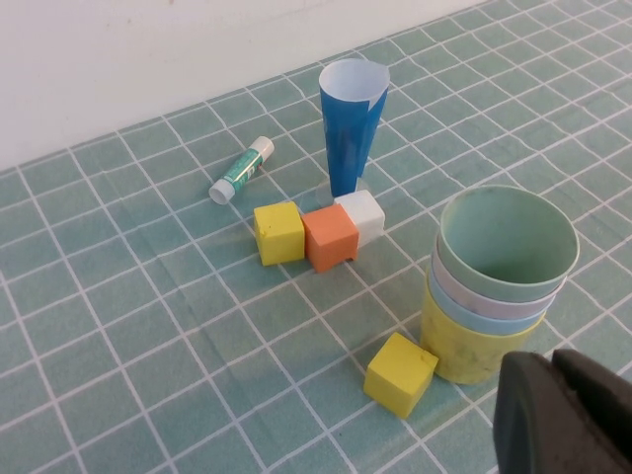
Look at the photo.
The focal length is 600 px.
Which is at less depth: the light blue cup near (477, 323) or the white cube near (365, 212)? The light blue cup.
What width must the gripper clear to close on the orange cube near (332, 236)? 4.3 centimetres.
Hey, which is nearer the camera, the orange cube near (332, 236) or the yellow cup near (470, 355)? The yellow cup.
